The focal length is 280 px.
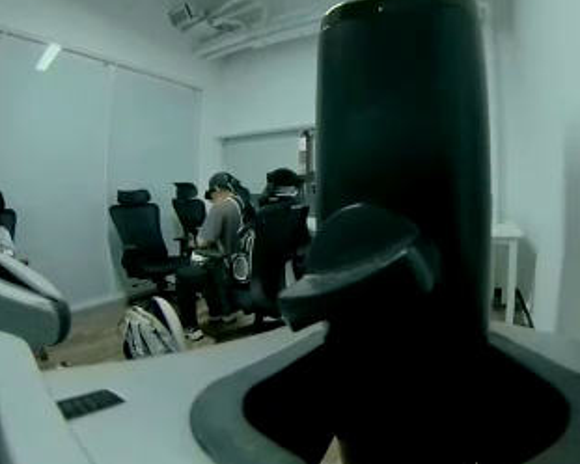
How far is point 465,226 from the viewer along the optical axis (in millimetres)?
71

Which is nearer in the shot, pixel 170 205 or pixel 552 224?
pixel 552 224

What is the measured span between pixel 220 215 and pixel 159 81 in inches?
93.40

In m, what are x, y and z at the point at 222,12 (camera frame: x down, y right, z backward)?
(-2.570, -1.031, -2.996)

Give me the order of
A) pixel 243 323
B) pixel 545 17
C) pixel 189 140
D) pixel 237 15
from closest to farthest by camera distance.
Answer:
pixel 545 17
pixel 243 323
pixel 237 15
pixel 189 140

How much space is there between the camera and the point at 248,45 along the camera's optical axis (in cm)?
310.7

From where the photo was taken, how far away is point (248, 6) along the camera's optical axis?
110.18 inches

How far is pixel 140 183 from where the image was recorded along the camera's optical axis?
10.780ft

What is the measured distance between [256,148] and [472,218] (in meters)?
3.770

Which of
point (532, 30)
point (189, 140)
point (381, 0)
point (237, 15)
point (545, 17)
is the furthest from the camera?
point (189, 140)

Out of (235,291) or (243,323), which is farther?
(243,323)

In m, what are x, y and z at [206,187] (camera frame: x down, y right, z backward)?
(-0.566, -1.130, -3.936)

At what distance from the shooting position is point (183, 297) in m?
2.227

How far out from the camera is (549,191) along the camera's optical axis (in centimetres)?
112.2

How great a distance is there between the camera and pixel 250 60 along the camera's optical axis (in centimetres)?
348.4

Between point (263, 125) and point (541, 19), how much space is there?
308.2cm

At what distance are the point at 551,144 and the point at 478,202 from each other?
67.20 inches

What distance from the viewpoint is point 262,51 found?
11.046ft

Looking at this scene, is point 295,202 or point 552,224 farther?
point 295,202

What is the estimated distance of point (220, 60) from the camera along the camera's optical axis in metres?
3.746

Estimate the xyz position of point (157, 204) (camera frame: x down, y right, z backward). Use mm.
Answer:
(-285, -1566, -3466)

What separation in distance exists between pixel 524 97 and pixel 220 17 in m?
3.510

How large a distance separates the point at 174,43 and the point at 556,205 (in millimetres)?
4303
